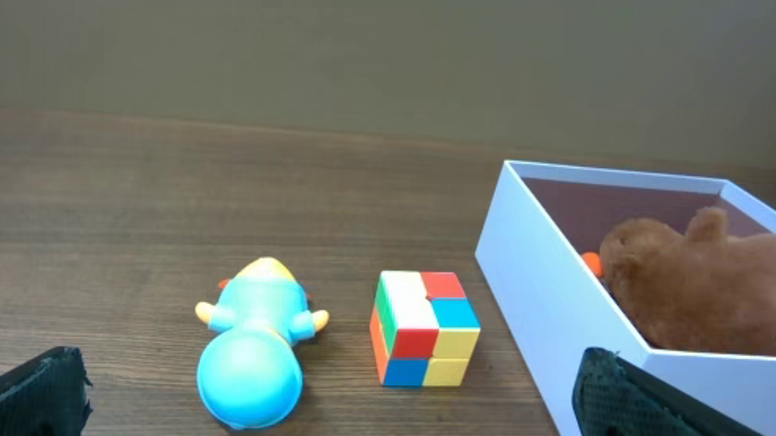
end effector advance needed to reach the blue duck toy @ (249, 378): 11cm
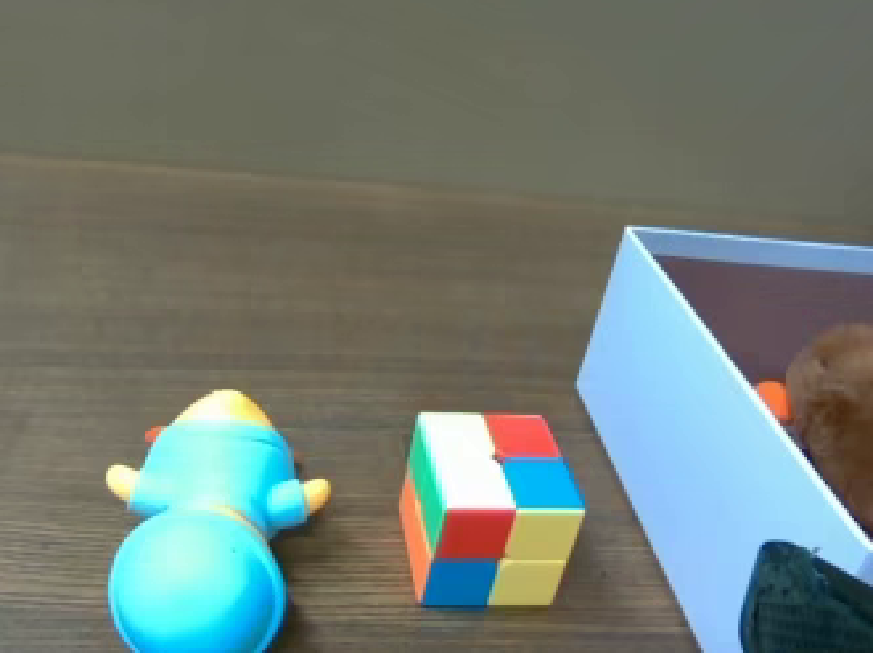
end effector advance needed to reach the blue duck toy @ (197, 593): 11cm
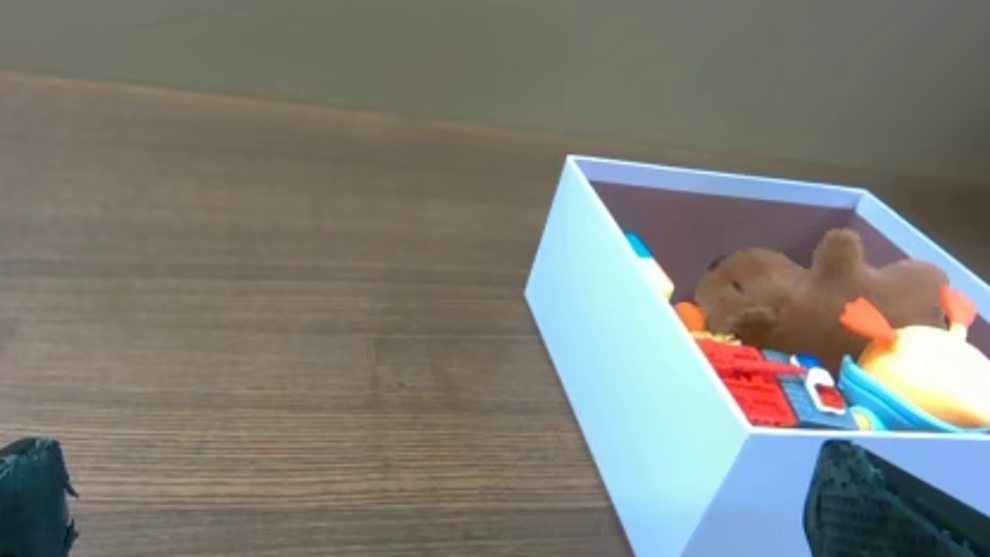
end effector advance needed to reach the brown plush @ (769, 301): 24cm
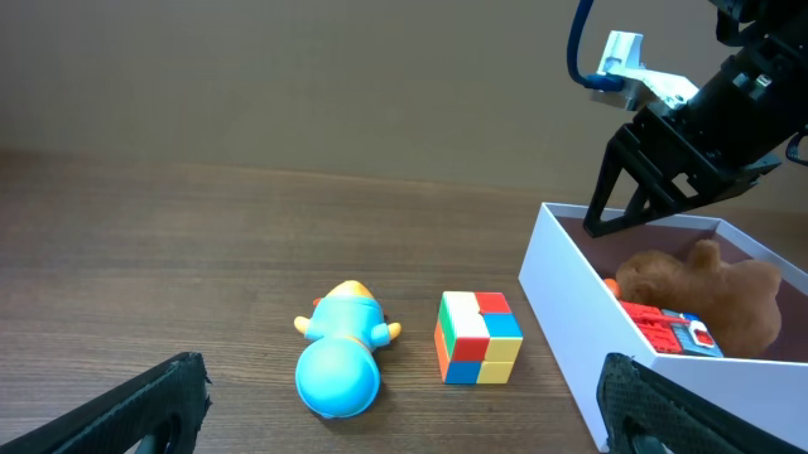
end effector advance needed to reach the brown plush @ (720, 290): 20cm
